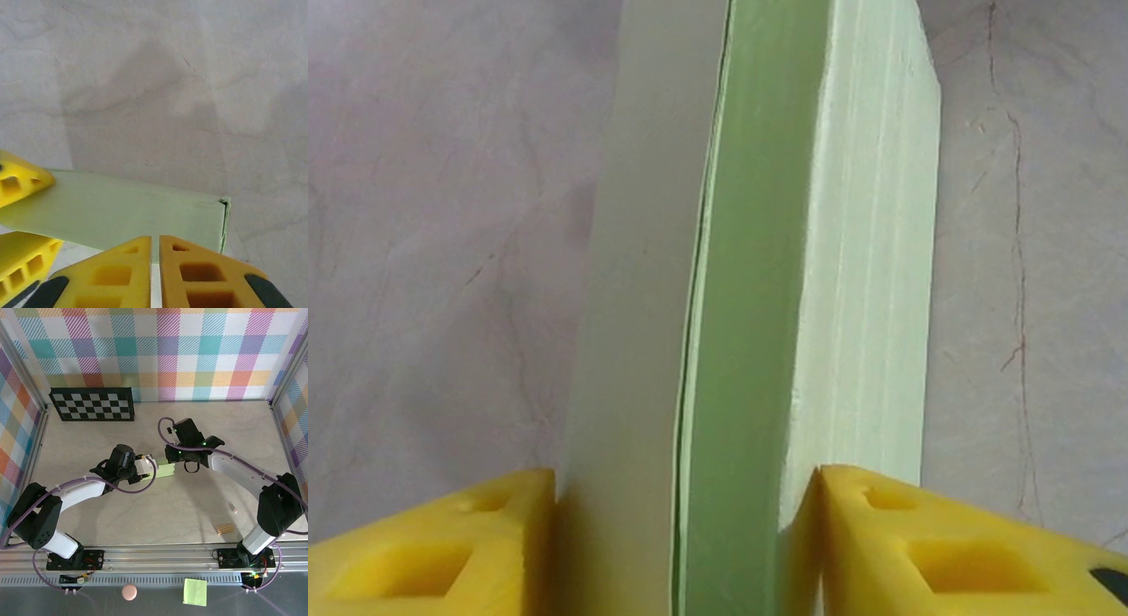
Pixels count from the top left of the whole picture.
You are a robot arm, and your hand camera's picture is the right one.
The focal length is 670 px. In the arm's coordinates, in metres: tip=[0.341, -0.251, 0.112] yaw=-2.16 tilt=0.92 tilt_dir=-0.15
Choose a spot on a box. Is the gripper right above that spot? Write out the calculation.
Box: pixel (758, 271)
Going straight down, the gripper lands at: (686, 507)
Gap right in the image ≈ 0.020 m
Gap up in the image ≈ 0.026 m
Image right, in the arm's axes = (cos(yaw), sin(yaw)) = (cos(-2.16), sin(-2.16)) = (-0.556, -0.831)
Image up, in the arm's axes = (-sin(yaw), cos(yaw)) = (0.831, -0.556)
Move = gap right × image right + gap up × image up = 0.020 × (-0.556, -0.831) + 0.026 × (0.831, -0.556) = (0.010, -0.031) m
New position = tip + move = (0.341, -0.251) + (0.010, -0.031) = (0.351, -0.282) m
Length of the move = √(0.010² + (-0.031)²) = 0.033 m
Lined up (within 0.02 m)? 0.033 ≥ 0.02, so no
